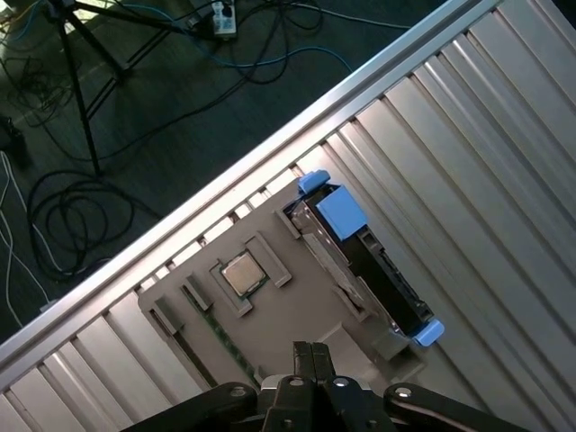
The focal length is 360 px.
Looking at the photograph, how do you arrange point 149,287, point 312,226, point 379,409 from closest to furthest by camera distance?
point 379,409 → point 312,226 → point 149,287

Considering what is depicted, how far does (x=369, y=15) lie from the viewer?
1.23 meters

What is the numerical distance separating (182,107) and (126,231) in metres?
0.46

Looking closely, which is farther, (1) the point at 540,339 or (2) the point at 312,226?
(1) the point at 540,339

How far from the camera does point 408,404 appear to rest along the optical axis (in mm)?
103

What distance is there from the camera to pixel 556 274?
37.1cm

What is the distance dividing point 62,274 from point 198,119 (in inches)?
27.08

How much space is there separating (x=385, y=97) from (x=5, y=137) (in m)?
1.28

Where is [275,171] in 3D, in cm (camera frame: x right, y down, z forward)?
(-1.3, -5.1, 36.7)

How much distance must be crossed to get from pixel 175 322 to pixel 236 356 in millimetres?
65

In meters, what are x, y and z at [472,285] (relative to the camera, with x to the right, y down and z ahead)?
(0.192, 0.067, 0.367)

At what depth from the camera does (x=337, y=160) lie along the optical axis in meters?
0.37

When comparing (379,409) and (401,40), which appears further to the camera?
(401,40)

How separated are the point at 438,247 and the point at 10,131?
1355 millimetres

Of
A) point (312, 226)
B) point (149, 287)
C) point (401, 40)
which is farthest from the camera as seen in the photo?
point (401, 40)

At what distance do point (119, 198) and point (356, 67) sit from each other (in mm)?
919

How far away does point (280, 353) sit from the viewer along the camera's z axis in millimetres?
348

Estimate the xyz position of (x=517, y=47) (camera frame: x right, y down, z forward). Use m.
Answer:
(0.250, -0.189, 0.383)

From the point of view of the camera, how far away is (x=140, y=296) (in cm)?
34.9

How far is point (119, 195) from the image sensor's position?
1.18 metres

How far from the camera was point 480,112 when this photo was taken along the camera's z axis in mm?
377

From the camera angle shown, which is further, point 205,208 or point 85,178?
point 85,178

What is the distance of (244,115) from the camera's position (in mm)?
1198
